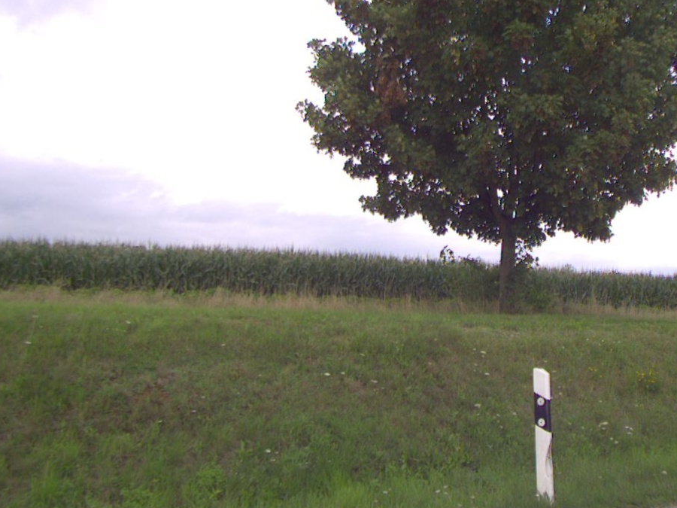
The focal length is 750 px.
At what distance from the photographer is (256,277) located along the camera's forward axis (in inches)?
1025

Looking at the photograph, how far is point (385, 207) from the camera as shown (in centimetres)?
1949

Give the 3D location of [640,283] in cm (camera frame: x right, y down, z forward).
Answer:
(1268, 114, 3019)

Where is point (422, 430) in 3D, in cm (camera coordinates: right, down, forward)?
(85, 172, 747)

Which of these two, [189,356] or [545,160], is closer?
[189,356]

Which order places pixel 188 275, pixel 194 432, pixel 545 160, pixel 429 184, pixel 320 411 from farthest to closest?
pixel 188 275, pixel 429 184, pixel 545 160, pixel 320 411, pixel 194 432

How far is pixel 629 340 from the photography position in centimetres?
992

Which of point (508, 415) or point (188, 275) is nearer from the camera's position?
point (508, 415)

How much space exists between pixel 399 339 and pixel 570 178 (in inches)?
292

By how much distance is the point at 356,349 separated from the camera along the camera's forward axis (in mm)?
8484

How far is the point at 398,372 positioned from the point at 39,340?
11.8ft

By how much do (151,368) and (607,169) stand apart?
1239 cm

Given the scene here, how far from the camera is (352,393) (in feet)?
25.8

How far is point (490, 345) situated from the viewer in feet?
30.3

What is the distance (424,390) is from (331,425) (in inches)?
54.3

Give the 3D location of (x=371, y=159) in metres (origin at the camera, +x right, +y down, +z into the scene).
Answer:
(0.80, -2.11, 17.58)

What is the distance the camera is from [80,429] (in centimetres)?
658

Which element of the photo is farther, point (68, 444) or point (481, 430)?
point (481, 430)

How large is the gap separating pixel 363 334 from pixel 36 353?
11.2 ft

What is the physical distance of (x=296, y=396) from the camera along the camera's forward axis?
7.60m

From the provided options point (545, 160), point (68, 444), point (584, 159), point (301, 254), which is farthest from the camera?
point (301, 254)

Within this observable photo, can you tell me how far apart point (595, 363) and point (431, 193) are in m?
7.96

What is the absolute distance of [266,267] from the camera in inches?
1032
